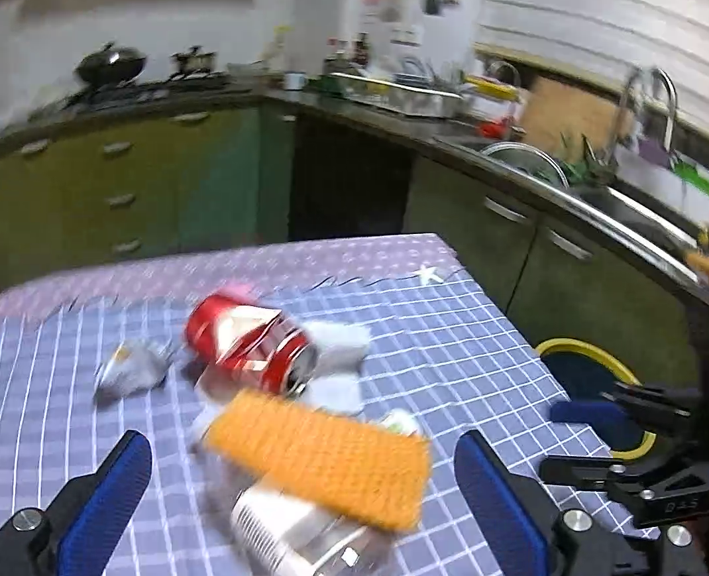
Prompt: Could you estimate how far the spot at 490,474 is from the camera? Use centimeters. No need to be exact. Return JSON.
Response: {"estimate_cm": 9}

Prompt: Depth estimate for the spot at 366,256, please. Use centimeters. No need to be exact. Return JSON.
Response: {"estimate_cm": 57}

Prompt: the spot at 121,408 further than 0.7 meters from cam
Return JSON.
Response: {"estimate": false}

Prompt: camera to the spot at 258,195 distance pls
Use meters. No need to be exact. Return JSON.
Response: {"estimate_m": 1.85}

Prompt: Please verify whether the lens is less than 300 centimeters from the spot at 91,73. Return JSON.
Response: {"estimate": true}

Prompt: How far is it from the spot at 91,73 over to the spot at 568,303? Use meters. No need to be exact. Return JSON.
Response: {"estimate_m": 1.82}

